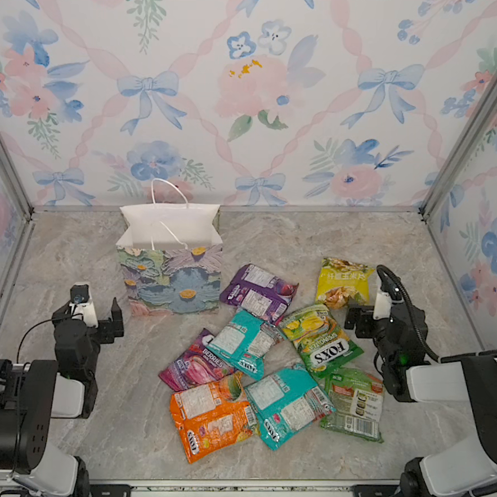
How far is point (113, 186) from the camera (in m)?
1.207
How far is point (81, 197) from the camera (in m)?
1.238
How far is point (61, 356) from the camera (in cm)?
70.1
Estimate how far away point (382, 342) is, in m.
0.804
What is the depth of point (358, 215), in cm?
122.2
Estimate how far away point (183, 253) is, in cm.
80.3
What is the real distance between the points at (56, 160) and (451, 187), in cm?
108.5
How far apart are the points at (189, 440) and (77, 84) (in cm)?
81.8
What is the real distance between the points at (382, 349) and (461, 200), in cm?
57.9
